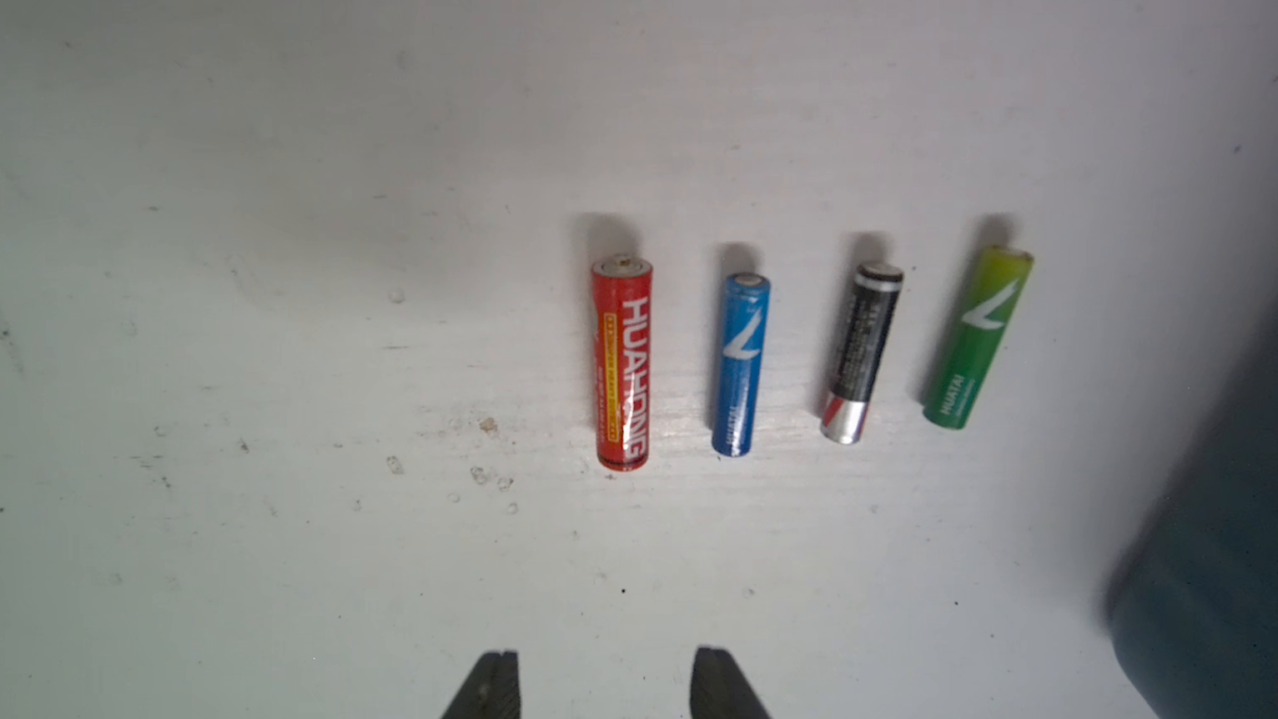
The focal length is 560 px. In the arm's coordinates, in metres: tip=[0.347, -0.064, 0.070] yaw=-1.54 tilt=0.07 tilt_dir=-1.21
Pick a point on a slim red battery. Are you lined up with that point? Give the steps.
Slim red battery: pixel (621, 274)
Going straight down, the gripper lands at: (597, 458)
Error right in the image ≈ 0.006 m
Error up in the image ≈ 0.051 m
Image right, in the arm's axes = (cos(yaw), sin(yaw)) = (cos(-1.54), sin(-1.54)) = (0.031, -1.000)
Image up, in the arm's axes = (-sin(yaw), cos(yaw)) = (1.000, 0.031)
Move = error right × image right + error up × image up = 0.006 × (0.031, -1.000) + 0.051 × (1.000, 0.031) = (0.051, -0.004) m
New position = tip + move = (0.347, -0.064) + (0.051, -0.004) = (0.398, -0.068) m
Distance to move = √(0.051² + (-0.004)²) = 0.051 m
Lined up (within 0.02 m)? 0.051 ≥ 0.02, so no
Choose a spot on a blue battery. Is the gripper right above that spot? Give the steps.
Blue battery: pixel (744, 289)
Going straight down, the gripper lands at: (597, 458)
Error right in the image ≈ 0.032 m
Error up in the image ≈ 0.047 m
Image right, in the arm's axes = (cos(yaw), sin(yaw)) = (cos(-1.54), sin(-1.54)) = (0.031, -1.000)
Image up, in the arm's axes = (-sin(yaw), cos(yaw)) = (1.000, 0.031)
Move = error right × image right + error up × image up = 0.032 × (0.031, -1.000) + 0.047 × (1.000, 0.031) = (0.048, -0.031) m
New position = tip + move = (0.347, -0.064) + (0.048, -0.031) = (0.395, -0.095) m
Distance to move = √(0.048² + (-0.031)²) = 0.057 m
Lined up (within 0.02 m)? 0.057 ≥ 0.02, so no
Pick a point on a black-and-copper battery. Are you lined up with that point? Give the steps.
Black-and-copper battery: pixel (877, 281)
Going straight down, the gripper lands at: (597, 458)
Error right in the image ≈ 0.063 m
Error up in the image ≈ 0.048 m
Image right, in the arm's axes = (cos(yaw), sin(yaw)) = (cos(-1.54), sin(-1.54)) = (0.031, -1.000)
Image up, in the arm's axes = (-sin(yaw), cos(yaw)) = (1.000, 0.031)
Move = error right × image right + error up × image up = 0.063 × (0.031, -1.000) + 0.048 × (1.000, 0.031) = (0.050, -0.062) m
New position = tip + move = (0.347, -0.064) + (0.050, -0.062) = (0.397, -0.126) m
Distance to move = √(0.050² + (-0.062)²) = 0.080 m
Lined up (within 0.02 m)? 0.080 ≥ 0.02, so no
